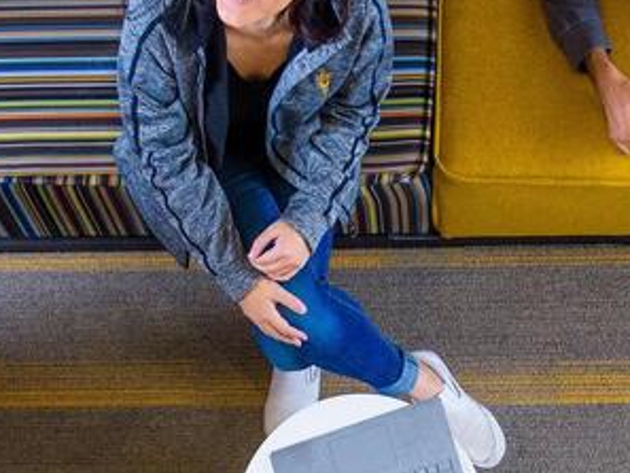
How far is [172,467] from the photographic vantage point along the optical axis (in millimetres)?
2515

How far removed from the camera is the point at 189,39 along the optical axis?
182 cm

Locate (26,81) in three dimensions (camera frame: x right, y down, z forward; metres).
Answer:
(-0.52, -0.28, 2.27)

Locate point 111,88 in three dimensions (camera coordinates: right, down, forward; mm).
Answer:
(-366, -267, 2274)

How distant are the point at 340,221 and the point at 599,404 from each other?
643 mm

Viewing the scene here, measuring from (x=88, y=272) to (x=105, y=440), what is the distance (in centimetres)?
34

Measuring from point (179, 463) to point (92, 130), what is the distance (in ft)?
2.27

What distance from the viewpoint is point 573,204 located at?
2284 millimetres

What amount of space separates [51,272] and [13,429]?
32 centimetres

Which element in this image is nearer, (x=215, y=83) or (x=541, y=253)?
(x=215, y=83)

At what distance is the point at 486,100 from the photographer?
2229mm

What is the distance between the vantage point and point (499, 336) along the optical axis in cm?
254

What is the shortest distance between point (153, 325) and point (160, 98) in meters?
0.82

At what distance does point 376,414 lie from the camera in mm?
2117

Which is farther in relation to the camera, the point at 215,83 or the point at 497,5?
the point at 497,5

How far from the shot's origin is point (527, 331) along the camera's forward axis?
100 inches

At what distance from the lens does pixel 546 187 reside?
223 centimetres

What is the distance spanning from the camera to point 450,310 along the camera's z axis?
101 inches

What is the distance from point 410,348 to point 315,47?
887mm

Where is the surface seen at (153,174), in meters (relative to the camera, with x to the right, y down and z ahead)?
(-0.25, -0.10, 1.97)

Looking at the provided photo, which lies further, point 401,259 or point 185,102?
point 401,259
